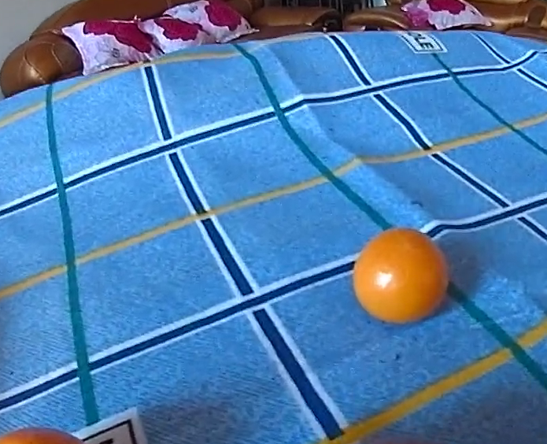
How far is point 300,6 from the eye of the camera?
3.597 metres

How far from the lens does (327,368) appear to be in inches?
6.62

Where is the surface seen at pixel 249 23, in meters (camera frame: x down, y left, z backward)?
(-1.385, 0.218, -3.157)

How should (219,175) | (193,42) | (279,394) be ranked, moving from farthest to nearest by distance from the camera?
(193,42), (219,175), (279,394)

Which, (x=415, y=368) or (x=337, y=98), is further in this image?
(x=337, y=98)

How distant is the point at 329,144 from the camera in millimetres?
316

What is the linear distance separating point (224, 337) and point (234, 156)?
0.509ft

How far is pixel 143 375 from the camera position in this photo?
174mm

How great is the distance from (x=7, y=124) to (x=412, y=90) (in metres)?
0.306

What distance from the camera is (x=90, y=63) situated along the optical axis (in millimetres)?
2153

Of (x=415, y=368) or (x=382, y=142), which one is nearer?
(x=415, y=368)

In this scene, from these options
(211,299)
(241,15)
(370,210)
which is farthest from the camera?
(241,15)

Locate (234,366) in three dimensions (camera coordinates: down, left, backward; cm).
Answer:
(5.3, 1.5, -17.3)

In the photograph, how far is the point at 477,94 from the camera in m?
0.361

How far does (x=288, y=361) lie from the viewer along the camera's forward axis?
0.567 feet

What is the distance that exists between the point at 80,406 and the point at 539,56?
455 millimetres

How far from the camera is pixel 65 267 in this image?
0.243m

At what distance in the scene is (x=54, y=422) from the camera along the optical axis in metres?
0.160

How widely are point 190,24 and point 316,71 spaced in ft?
8.298

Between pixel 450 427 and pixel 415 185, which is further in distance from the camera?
pixel 415 185

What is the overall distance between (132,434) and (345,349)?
3.35 inches

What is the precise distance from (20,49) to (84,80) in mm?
2392

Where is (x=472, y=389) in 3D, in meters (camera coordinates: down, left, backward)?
(0.057, -0.069, -0.150)
